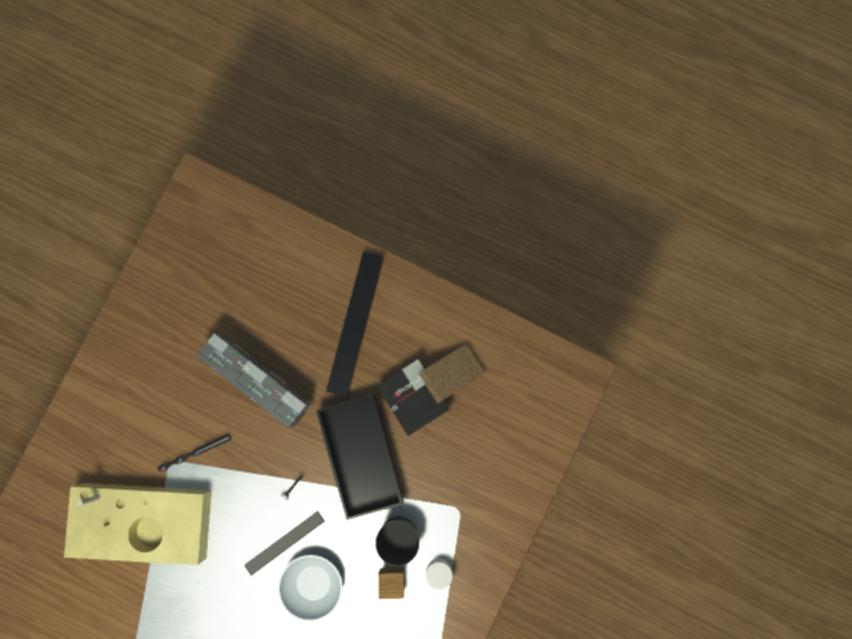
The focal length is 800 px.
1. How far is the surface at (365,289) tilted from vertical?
89°.
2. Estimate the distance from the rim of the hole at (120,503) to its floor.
0.4 in.
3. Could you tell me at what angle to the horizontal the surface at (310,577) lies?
0°.
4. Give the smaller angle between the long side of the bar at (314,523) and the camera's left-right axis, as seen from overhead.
36°.
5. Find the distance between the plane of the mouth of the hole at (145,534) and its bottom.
1.4 in.
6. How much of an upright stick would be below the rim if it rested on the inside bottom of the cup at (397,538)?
2.1 in.
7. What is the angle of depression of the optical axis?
85°.
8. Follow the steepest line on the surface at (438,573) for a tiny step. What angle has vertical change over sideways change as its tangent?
0°.
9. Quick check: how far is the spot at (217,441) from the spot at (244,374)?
4.9 in.
